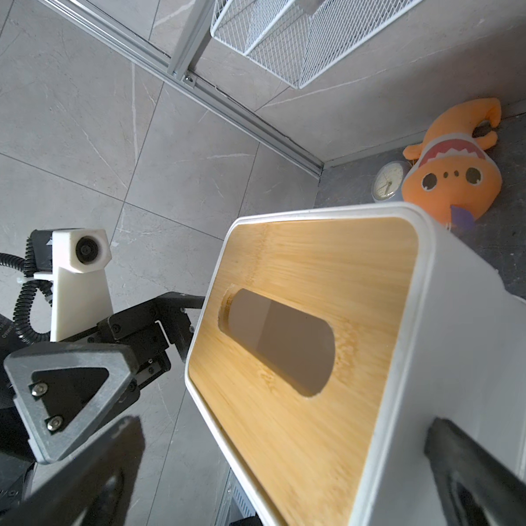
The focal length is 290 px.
the orange fish toy approach depth from the fingertips (centimetres) = 34
side offset from the jaws to the orange fish toy (centimetres; use signs: + is left) = -21
